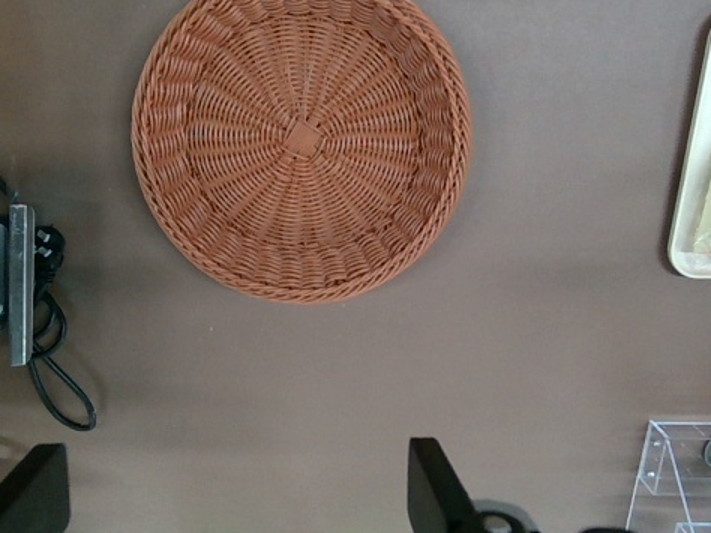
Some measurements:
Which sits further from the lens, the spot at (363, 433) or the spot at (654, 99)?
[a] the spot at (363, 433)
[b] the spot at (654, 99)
a
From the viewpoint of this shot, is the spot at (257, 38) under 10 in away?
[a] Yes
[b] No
b
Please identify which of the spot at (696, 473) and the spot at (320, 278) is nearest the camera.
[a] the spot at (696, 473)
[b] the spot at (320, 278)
b
